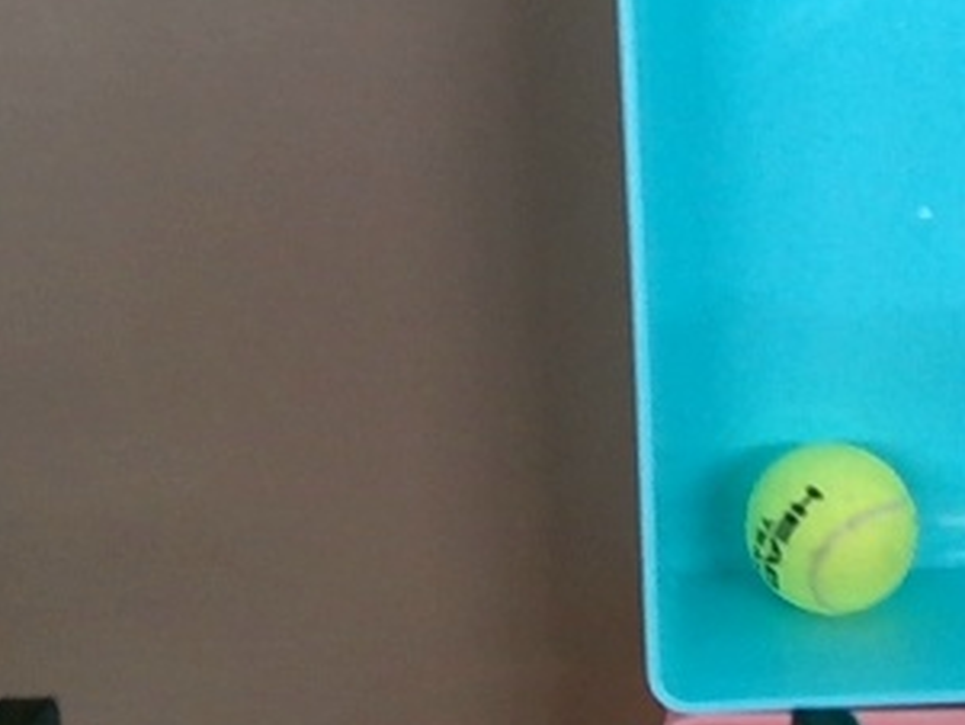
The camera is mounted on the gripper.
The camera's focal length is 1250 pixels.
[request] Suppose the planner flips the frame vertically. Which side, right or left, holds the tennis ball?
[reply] right
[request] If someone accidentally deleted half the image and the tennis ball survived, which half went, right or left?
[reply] left
